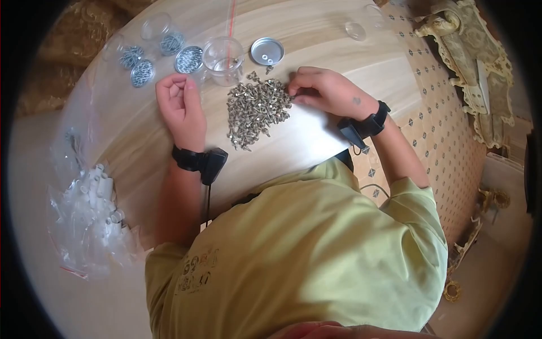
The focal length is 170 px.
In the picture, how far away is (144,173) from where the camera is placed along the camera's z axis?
0.32 m

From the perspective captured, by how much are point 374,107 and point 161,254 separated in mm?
476

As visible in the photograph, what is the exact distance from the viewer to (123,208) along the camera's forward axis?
32.8 cm

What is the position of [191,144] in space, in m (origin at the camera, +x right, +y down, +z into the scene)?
(-0.135, -0.049, 0.266)

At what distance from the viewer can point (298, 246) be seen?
0.18m

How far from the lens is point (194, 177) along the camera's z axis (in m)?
0.30

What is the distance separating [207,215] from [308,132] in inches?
10.59

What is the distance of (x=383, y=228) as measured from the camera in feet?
0.55

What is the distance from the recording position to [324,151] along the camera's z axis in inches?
14.06

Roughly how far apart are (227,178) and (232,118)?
12.2 cm

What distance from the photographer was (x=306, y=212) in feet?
0.70

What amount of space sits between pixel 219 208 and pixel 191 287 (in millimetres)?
211

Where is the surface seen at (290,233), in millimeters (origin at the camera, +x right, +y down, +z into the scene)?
(21, 70, 196)

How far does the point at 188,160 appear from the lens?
0.28m

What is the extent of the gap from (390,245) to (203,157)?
12.36 inches

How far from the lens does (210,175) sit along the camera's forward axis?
1.022ft

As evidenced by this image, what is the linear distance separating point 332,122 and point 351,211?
0.703ft

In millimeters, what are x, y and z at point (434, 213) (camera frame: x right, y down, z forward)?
(287, 70, 201)
